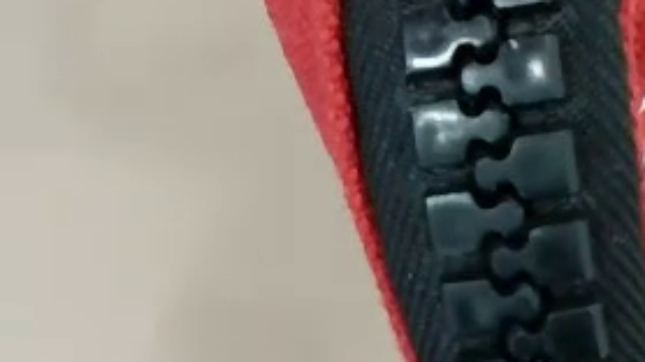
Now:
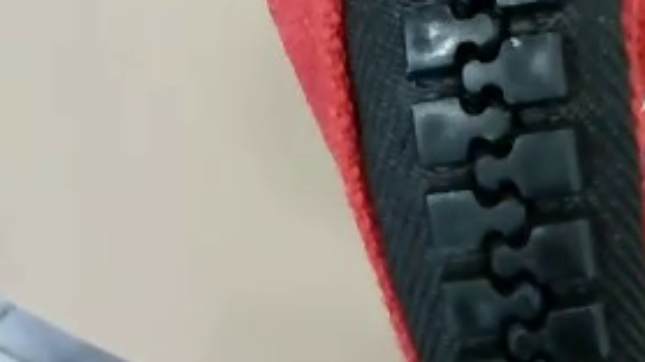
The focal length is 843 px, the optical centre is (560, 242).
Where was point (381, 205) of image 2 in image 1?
on the gripper
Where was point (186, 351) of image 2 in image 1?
out of view
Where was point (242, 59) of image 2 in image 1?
[245, 244]
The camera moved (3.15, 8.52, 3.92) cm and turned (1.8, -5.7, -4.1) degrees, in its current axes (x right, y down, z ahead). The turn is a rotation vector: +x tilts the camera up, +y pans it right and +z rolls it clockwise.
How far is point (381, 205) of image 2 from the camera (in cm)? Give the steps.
Same point in image 1: it moves with the camera, so can't triangulate
Estimated depth ≈ 7.5 cm
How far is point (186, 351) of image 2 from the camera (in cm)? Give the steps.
Same point in image 1: out of view, so can't triangulate
Estimated depth ≈ 41.0 cm
